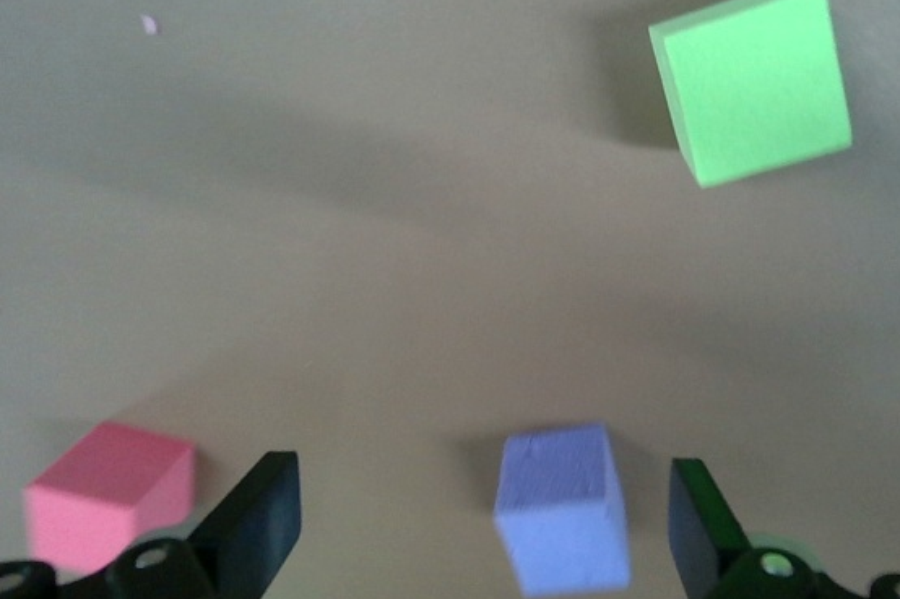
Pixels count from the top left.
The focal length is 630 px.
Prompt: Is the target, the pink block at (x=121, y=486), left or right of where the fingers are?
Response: left

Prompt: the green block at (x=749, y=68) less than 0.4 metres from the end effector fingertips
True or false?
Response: True.

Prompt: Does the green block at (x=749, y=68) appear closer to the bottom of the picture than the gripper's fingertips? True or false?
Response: False.

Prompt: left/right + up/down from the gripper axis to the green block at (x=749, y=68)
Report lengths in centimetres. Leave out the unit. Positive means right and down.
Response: 9.2, -12.2

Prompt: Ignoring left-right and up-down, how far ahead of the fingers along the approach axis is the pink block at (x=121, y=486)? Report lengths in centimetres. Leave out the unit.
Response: 18.4

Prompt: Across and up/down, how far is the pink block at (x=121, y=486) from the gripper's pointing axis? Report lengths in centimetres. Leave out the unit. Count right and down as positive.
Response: -22.0, 8.9

